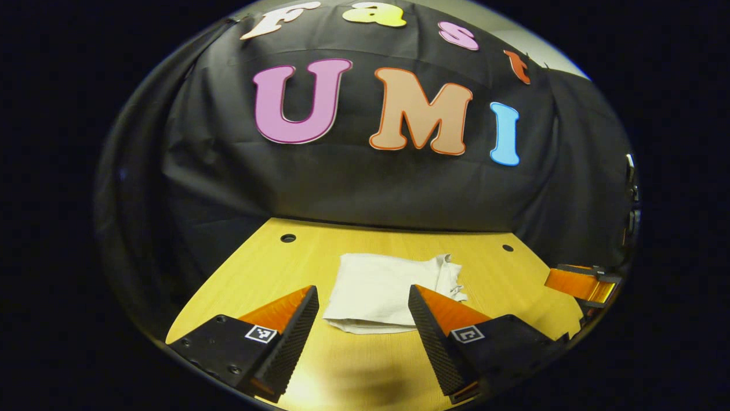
From the lens, the black cloth wall seen at (365, 188) is about five hundred eighty-eight millimetres away.
From the lens, the spot at pixel (468, 189) is about five hundred seventy-seven millimetres away.
From the lens, the spot at pixel (418, 242) is about six hundred fourteen millimetres away.
From the lens, the spot at pixel (243, 321) is about sixty-three millimetres away.
From the lens, the spot at pixel (480, 123) is about four hundred sixty millimetres away.
From the lens, the spot at pixel (521, 188) is about five hundred sixty-two millimetres away.
